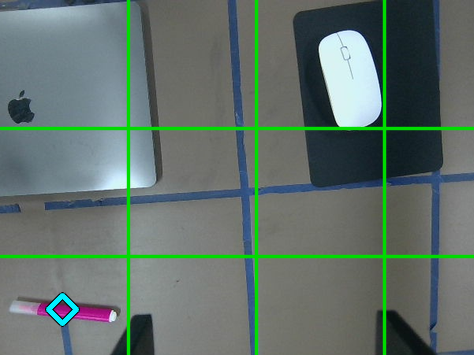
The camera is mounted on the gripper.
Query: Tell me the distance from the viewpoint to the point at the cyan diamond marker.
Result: 466 mm
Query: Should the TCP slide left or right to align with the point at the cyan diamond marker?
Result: Left
